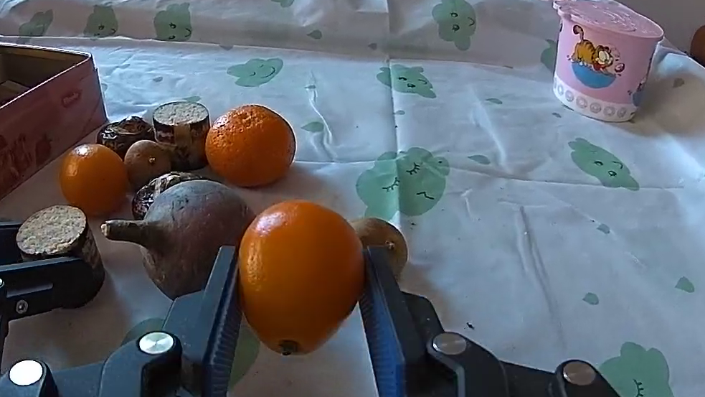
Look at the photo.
(1) To get the pink cartoon cup sliding toward the orange at <298, 258>, which side of it do I hit, right or left, camera view?
Options: left | right
Solution: right
(2) Of the two upright gridlines in a rule-of-thirds overlay, which one, right or left, is closer to the pink cartoon cup?
Options: left | right
Solution: right
(3) Would the lens need a longer focus distance for the orange at <298, 258> than for the pink cartoon cup?
Options: yes | no
Solution: no
